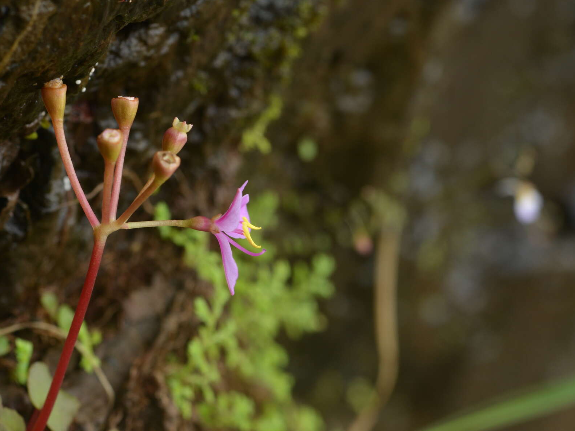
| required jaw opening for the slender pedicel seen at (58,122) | 0.001m |
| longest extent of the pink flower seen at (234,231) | 0.016m |
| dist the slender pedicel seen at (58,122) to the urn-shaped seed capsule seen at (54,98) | 0.003m |
